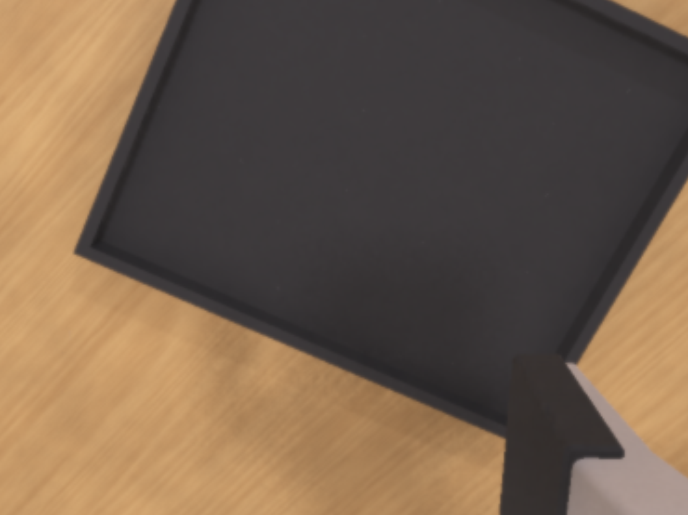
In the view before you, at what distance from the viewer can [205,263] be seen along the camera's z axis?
1.419ft

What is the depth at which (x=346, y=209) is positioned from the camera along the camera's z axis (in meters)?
0.426

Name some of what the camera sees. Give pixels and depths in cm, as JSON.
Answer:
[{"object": "tray", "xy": [398, 138], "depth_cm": 41.6}]

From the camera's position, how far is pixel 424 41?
403 millimetres

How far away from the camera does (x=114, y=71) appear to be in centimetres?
40.5

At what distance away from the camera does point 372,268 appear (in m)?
0.436

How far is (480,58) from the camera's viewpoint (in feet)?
1.332

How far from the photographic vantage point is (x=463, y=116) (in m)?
0.414
